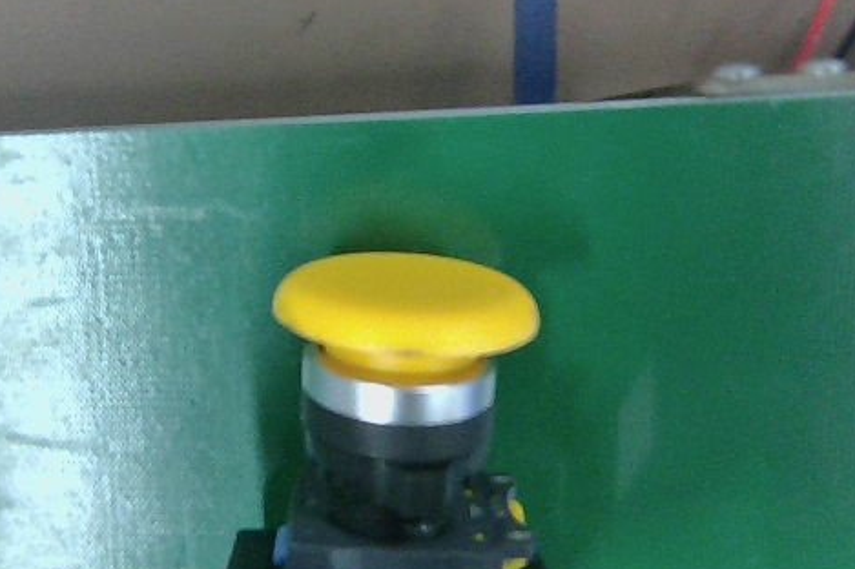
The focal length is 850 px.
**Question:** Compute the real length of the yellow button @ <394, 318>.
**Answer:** around 4.0 centimetres

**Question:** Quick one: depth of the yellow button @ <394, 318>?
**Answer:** around 12.3 centimetres

